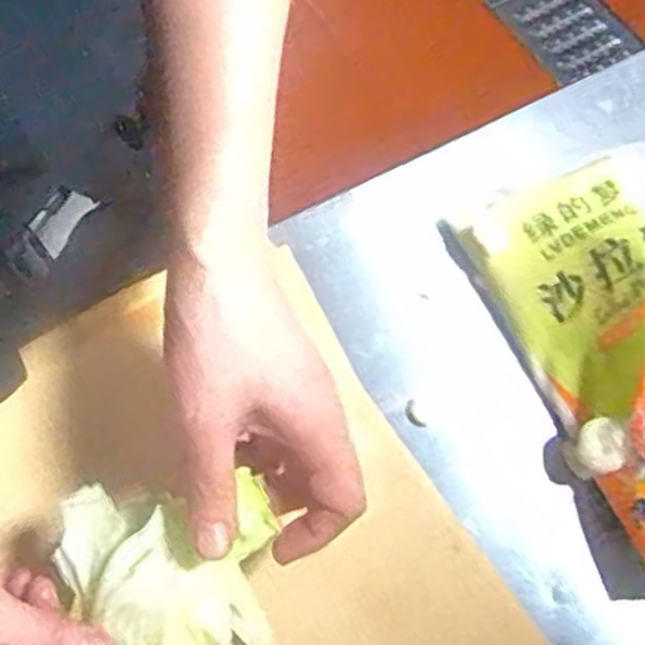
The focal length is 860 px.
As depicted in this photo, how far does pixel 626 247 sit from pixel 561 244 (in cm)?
3.6

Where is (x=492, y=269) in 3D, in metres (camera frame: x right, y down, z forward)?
(0.104, -0.033, 0.552)

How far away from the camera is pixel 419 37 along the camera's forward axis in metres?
1.756

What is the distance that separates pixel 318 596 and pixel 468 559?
8.3 centimetres

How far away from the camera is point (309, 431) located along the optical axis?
0.398 meters

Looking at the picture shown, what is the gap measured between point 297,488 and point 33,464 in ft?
0.538

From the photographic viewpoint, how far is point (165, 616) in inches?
15.70

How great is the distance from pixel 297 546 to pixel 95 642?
0.103 meters

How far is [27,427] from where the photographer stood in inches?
19.56

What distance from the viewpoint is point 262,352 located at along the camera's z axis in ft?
1.255

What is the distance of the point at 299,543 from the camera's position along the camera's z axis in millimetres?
422

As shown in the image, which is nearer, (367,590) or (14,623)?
(14,623)

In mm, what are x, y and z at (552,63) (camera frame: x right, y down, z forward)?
(454, -520, 1771)

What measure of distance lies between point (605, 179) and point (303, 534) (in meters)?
0.289

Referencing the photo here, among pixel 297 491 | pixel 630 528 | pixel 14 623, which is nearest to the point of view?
pixel 14 623

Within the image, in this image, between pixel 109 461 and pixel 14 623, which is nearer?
pixel 14 623

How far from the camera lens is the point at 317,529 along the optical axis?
418 mm

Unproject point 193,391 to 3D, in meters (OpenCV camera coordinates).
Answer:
(-0.056, 0.030, 0.373)

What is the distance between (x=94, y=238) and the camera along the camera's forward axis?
0.384 m

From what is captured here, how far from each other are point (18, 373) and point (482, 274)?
0.295 metres

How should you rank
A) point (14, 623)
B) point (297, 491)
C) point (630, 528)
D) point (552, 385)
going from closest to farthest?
point (14, 623) → point (297, 491) → point (630, 528) → point (552, 385)

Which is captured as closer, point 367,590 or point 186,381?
point 186,381

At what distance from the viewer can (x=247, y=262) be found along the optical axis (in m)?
0.391
